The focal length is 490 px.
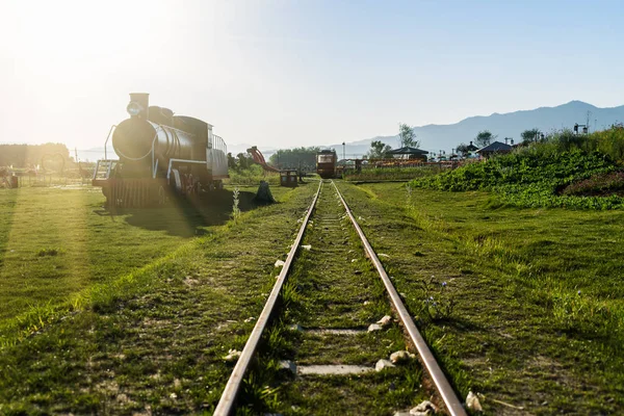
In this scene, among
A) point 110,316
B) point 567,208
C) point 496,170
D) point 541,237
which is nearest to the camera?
point 110,316

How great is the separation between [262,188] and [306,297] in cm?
1561

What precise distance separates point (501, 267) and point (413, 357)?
4497mm

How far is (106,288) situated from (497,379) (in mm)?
4846

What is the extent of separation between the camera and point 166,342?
179 inches

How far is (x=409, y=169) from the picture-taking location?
4644 cm

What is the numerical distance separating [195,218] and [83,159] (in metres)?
58.7

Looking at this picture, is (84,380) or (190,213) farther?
(190,213)

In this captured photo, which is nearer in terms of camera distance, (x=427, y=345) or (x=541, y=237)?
(x=427, y=345)

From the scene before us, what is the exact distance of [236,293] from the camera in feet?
20.5

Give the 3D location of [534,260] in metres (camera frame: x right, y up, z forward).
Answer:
(3.79, -0.90, 8.41)

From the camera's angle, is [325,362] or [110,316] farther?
[110,316]

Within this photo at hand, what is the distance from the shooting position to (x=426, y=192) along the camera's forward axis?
2500 cm

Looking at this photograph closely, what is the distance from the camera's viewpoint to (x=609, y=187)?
54.0ft

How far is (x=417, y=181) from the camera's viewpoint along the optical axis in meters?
30.6

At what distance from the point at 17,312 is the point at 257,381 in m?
3.82

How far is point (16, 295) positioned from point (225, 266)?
9.46 ft

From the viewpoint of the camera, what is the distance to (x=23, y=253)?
941 centimetres

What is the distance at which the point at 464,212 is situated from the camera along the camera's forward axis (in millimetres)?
16656

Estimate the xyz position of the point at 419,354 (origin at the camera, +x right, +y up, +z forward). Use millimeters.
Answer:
(855, -1160, 3912)

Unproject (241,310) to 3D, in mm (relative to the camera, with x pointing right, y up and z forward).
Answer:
(-780, -1139, 5477)

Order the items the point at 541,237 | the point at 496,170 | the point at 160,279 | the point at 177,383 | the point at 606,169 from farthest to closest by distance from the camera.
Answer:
the point at 496,170 → the point at 606,169 → the point at 541,237 → the point at 160,279 → the point at 177,383

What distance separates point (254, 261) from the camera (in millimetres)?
8242
